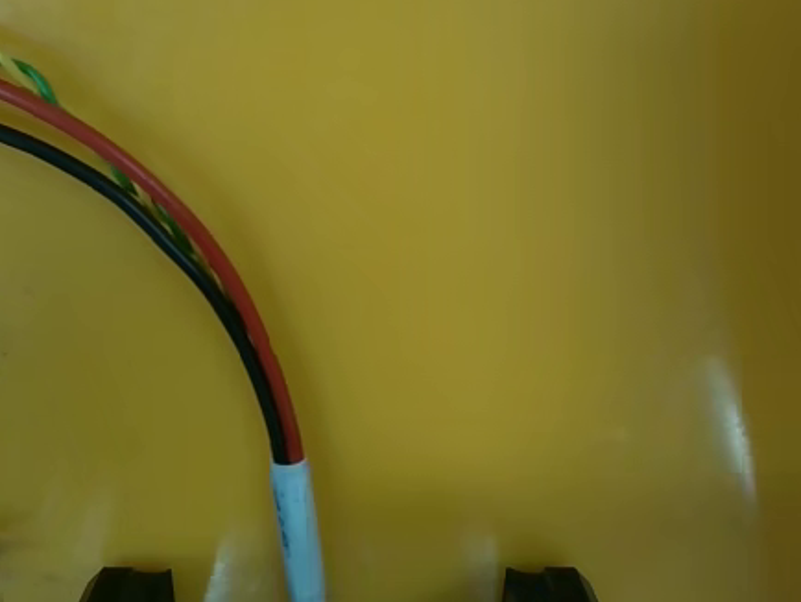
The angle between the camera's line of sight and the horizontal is 68°.
